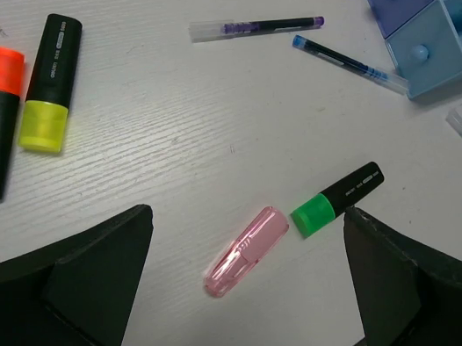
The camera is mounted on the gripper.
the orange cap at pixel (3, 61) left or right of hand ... Left.
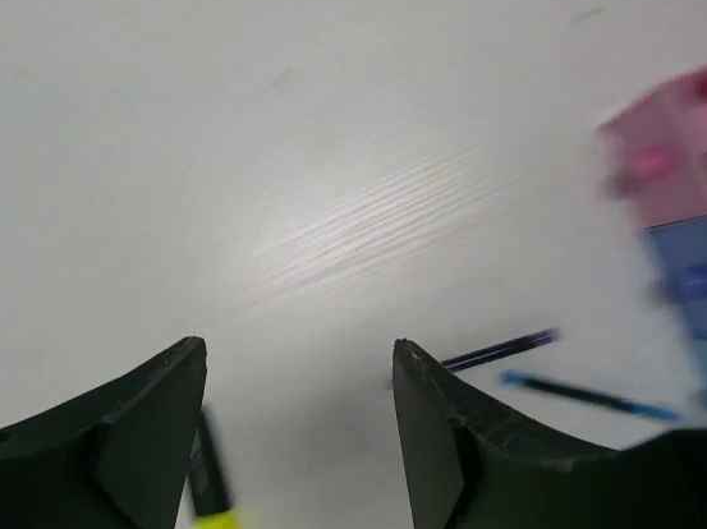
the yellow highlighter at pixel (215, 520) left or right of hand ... Left.
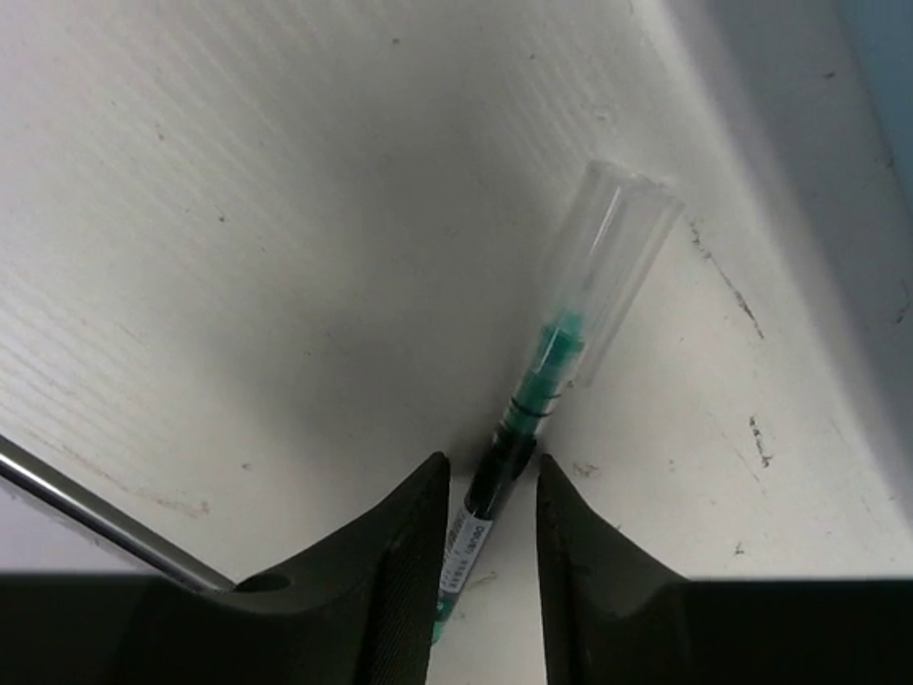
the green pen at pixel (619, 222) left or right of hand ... Right.
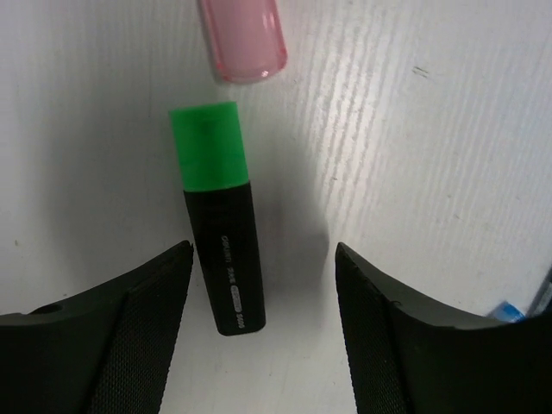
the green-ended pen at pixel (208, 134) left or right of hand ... Left.
